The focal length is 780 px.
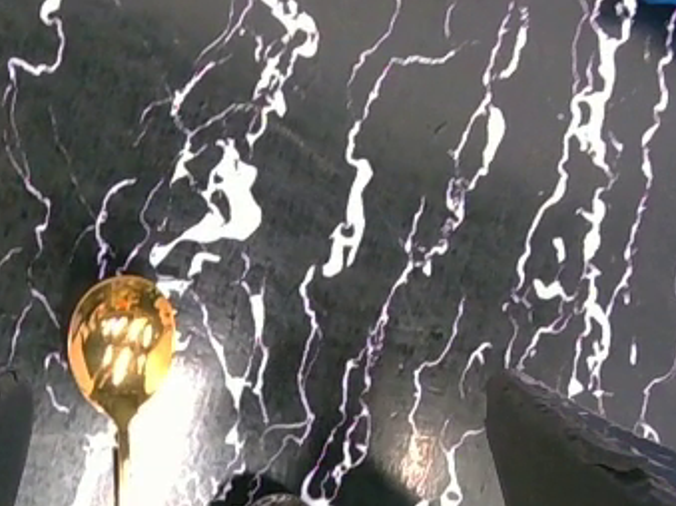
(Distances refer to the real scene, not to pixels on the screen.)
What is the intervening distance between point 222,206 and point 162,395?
0.079 m

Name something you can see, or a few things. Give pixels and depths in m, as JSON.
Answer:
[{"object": "gold spoon", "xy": [122, 347], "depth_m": 0.263}]

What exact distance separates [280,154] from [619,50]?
0.190 meters

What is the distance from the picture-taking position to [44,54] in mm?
285

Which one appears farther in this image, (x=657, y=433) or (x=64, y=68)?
(x=657, y=433)

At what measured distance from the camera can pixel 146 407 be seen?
0.296 meters

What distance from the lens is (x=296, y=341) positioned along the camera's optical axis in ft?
1.061

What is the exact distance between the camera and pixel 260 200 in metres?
0.319

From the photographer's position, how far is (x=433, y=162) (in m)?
0.354

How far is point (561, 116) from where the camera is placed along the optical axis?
38.4cm

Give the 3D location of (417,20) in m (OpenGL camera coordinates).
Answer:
(0.035, 0.103, -0.353)

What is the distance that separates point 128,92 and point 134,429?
0.428 ft

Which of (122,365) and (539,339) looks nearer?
(122,365)

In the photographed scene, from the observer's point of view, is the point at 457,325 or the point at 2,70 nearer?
the point at 2,70

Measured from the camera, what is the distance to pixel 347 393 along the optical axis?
33.2 cm

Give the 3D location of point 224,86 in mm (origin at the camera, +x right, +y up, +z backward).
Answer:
(-46, 67, -314)

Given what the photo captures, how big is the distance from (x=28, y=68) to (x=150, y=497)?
170mm

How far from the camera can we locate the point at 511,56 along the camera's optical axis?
1.224 feet
